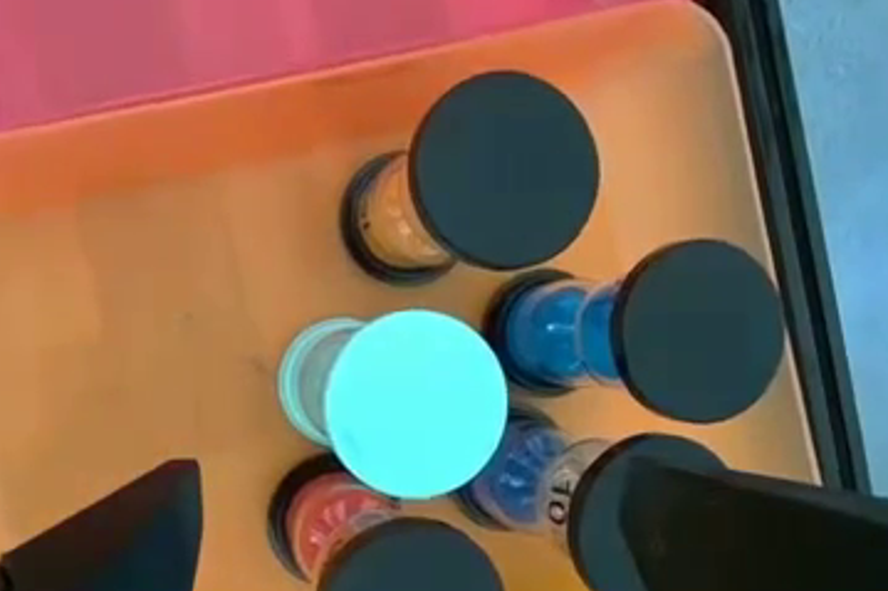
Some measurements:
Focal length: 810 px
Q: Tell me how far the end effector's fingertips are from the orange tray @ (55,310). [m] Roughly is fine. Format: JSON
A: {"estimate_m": 0.19}
